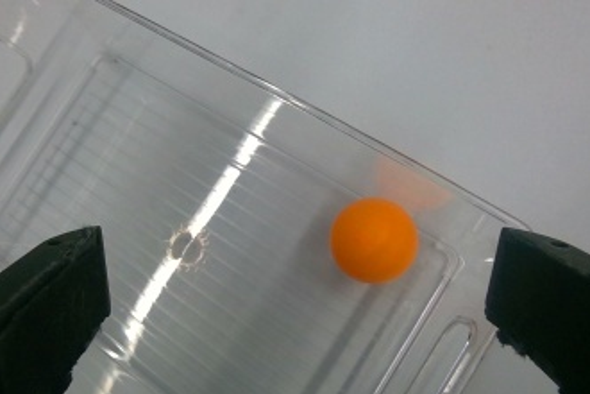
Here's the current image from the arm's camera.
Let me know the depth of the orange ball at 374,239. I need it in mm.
174 millimeters

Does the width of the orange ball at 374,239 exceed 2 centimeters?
yep

